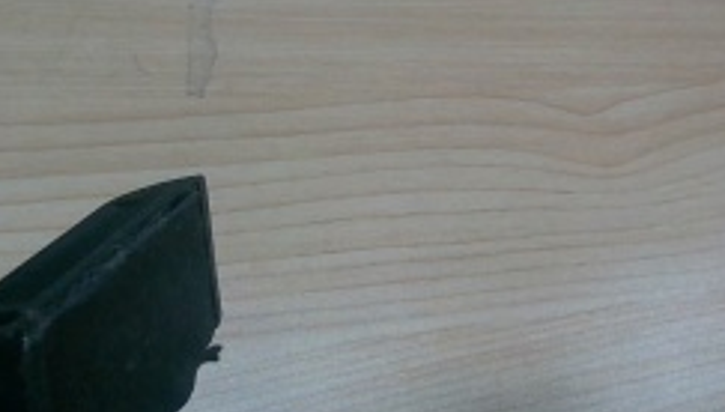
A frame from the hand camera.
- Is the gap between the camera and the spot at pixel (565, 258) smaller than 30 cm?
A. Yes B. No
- A.
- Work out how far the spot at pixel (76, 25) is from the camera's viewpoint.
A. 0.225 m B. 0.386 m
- A.
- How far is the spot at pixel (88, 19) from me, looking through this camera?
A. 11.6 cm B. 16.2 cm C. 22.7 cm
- C.
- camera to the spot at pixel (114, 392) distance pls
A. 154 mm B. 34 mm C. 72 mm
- C.
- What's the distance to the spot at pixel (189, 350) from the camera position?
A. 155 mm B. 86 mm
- B.
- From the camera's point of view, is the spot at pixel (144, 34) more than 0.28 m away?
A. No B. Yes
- A.
